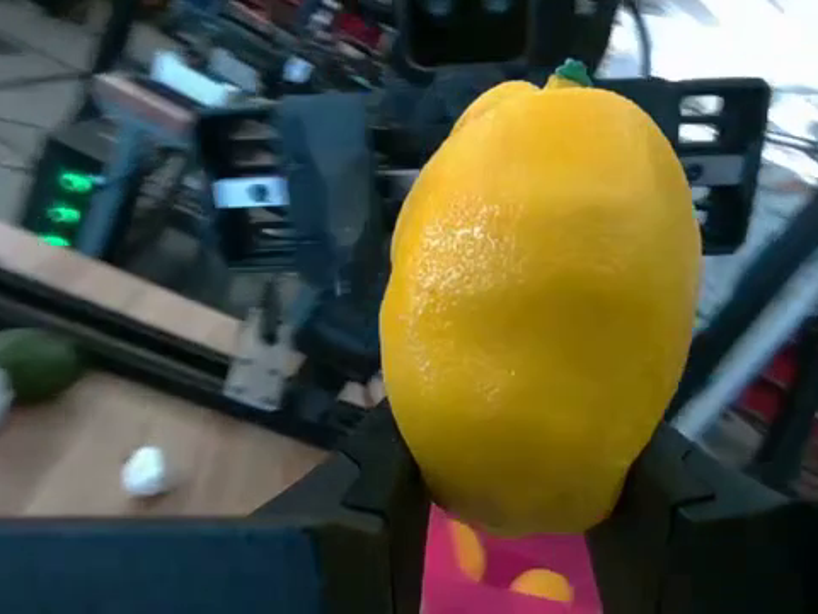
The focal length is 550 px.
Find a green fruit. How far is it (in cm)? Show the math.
Location: (40, 359)
Opposite edges: (10, 329), (61, 393)
Size in pixels = sqrt((61 - 10)^2 + (393 - 329)^2) = 82 px
True size ≈ 6.2 cm
Distance = focal length * true size / size in pixels = 550 * 6.2 / 82 = 41.6 cm
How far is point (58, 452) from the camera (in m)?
0.414
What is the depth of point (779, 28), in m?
3.192
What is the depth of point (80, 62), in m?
4.287
